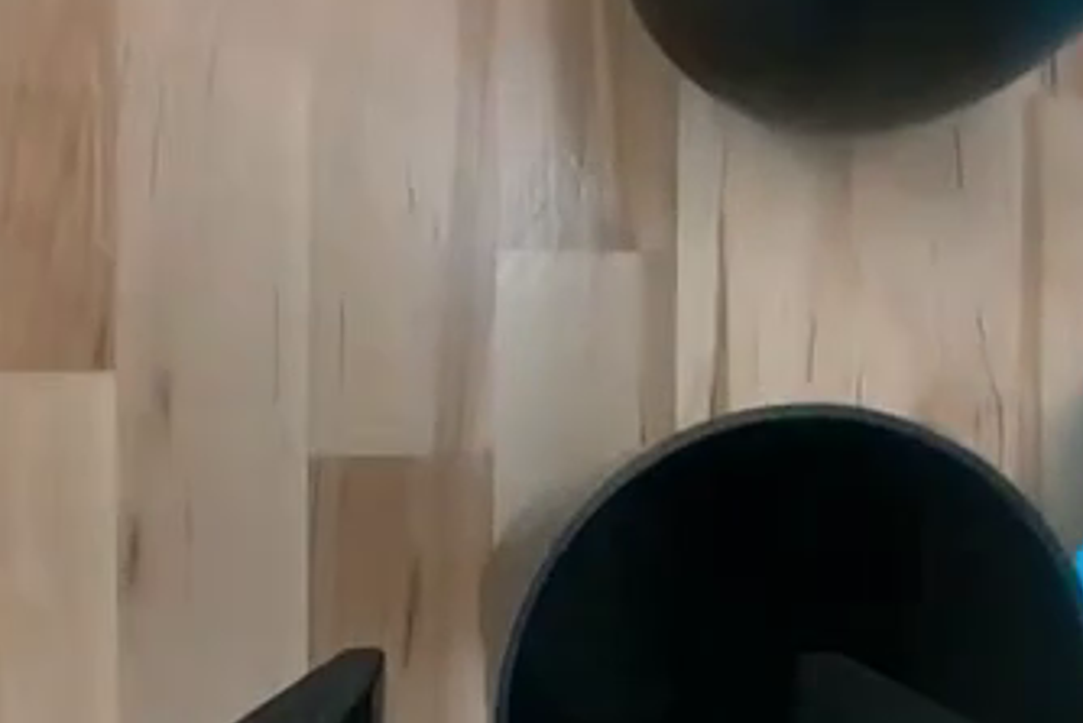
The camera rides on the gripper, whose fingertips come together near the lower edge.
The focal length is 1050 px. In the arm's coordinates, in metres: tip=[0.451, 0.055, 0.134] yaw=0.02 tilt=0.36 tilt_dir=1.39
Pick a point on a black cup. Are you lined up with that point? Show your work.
Black cup: at (847, 27)
Spot straight below the gripper: (512, 603)
Gap right in the image: about 0.053 m
Gap up in the image: about 0.105 m
Image right, in the arm's axes = (cos(yaw), sin(yaw)) = (cos(0.02), sin(0.02)) = (1.000, 0.020)
Image up, in the arm's axes = (-sin(yaw), cos(yaw)) = (-0.020, 1.000)
Move = gap right * image right + gap up * image up = 0.053 * (1.000, 0.020) + 0.105 * (-0.020, 1.000) = (0.051, 0.106) m
Target = tip + move = (0.451, 0.055) + (0.051, 0.106) = (0.502, 0.161) m
Distance to move = sqrt(0.051^2 + 0.106^2) = 0.118 m
Lined up (within 0.02 m)? 0.118 >= 0.02, so no
